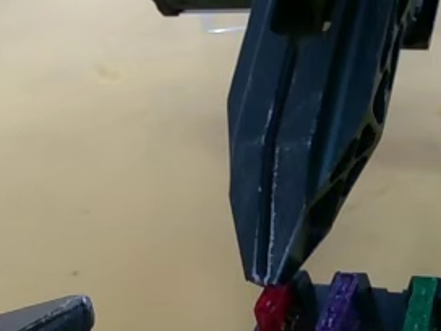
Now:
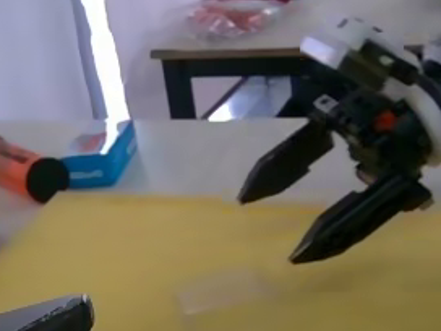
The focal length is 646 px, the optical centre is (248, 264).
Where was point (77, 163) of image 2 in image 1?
out of view
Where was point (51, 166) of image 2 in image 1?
out of view
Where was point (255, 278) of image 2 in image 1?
out of view
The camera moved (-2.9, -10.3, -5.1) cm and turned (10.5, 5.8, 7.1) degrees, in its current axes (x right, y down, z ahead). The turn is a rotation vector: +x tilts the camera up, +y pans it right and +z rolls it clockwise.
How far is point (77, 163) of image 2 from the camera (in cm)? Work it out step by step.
Match in image 1: out of view, so can't triangulate
Depth ≈ 65.2 cm
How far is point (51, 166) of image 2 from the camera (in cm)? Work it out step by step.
Match in image 1: out of view, so can't triangulate
Depth ≈ 63.9 cm
